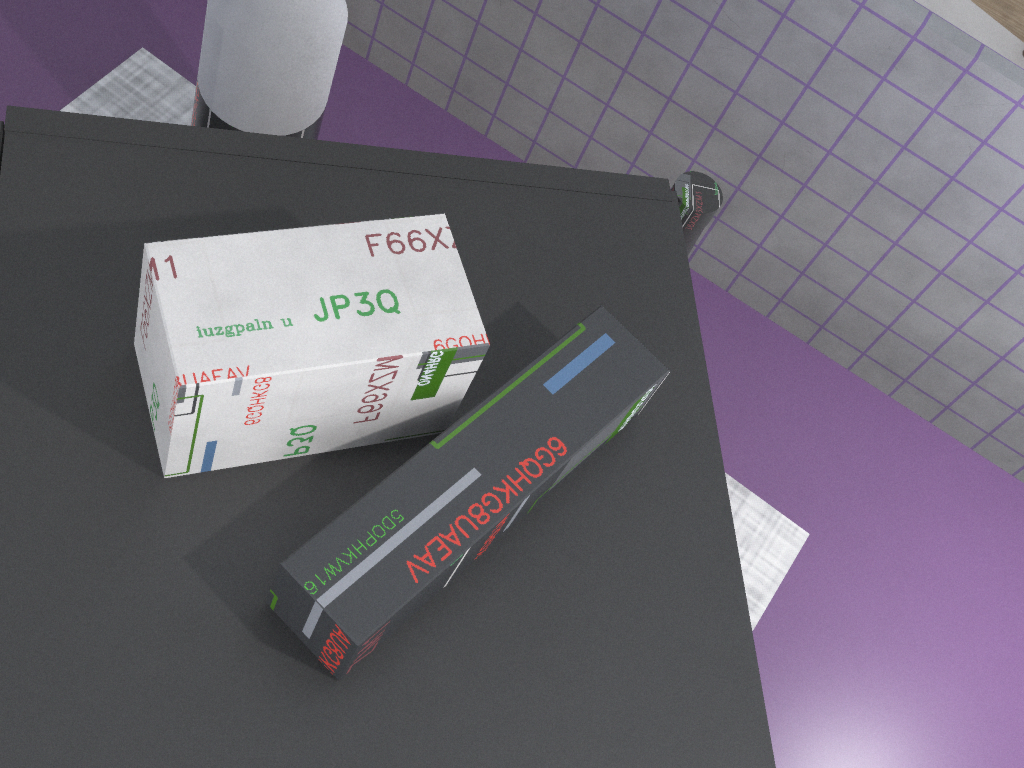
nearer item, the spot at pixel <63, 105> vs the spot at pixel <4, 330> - the spot at pixel <4, 330>
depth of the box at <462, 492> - 55.5 centimetres
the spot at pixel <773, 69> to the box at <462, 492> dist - 74.4 centimetres
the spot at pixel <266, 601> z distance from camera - 55.3 centimetres
